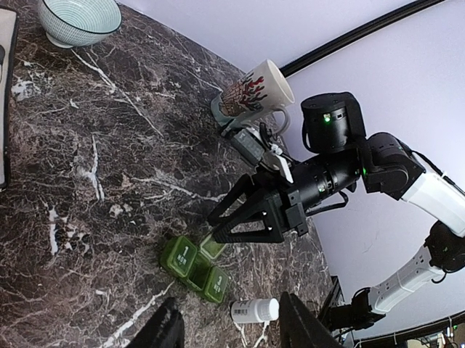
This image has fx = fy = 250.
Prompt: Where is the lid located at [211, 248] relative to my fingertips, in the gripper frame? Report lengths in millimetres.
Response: 20 mm left; 106 mm down; 162 mm forward.

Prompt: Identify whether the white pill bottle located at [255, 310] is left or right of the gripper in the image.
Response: Right.

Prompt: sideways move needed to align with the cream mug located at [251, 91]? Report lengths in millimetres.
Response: 37 mm right.

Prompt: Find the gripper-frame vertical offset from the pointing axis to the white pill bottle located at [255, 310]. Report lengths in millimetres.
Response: 179 mm down.

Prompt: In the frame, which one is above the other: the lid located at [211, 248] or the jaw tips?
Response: The lid located at [211, 248].

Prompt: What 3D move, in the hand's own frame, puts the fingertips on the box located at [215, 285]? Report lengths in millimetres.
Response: 15 mm left; 135 mm down; 128 mm forward.

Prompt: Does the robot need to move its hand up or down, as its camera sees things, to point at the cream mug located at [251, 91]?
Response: Up.

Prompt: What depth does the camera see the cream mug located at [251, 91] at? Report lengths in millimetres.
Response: 408 mm.

